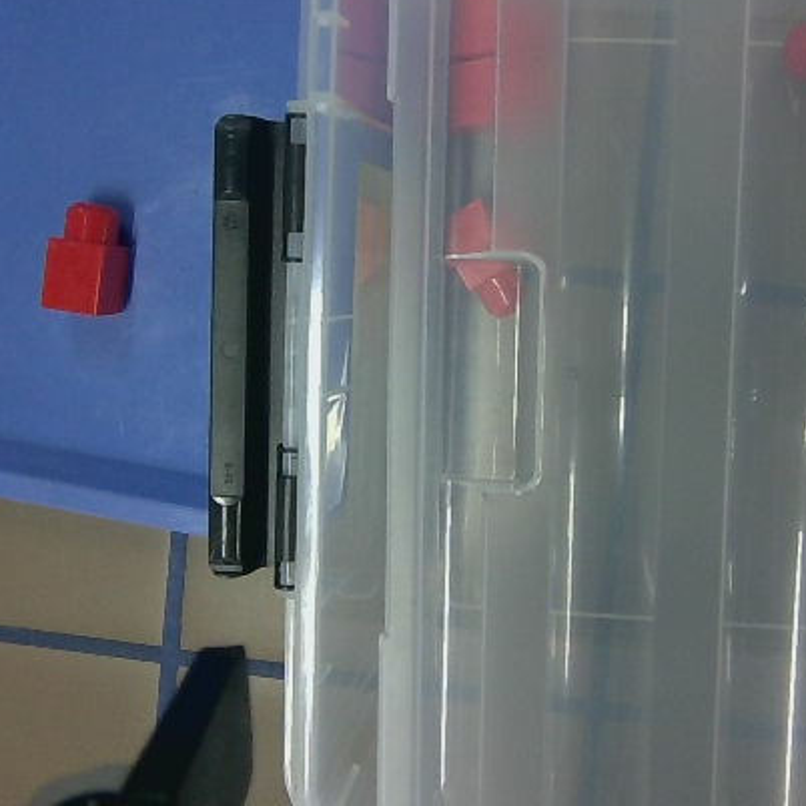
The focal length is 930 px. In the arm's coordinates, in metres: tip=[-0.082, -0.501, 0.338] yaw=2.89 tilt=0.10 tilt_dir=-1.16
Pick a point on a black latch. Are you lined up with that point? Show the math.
Black latch: pixel (241, 345)
Where the gripper would land: (523, 415)
Offset right in the picture ~ -0.105 m
Offset up in the picture ~ 0.047 m
Picture right, in the arm's axes = (cos(yaw), sin(yaw)) = (cos(2.89), sin(2.89)) = (-0.969, 0.249)
Picture up, in the arm's axes = (-sin(yaw), cos(yaw)) = (-0.249, -0.969)
Move = offset right * picture right + offset up * picture up = -0.105 * (-0.969, 0.249) + 0.047 * (-0.249, -0.969) = (0.090, -0.072) m
Goal = tip + move = (-0.082, -0.501) + (0.090, -0.072) = (0.008, -0.573) m
Length of the move = sqrt(0.090**2 + (-0.072)**2) = 0.115 m
Lined up (within 0.02 m)? 0.115 >= 0.02, so no
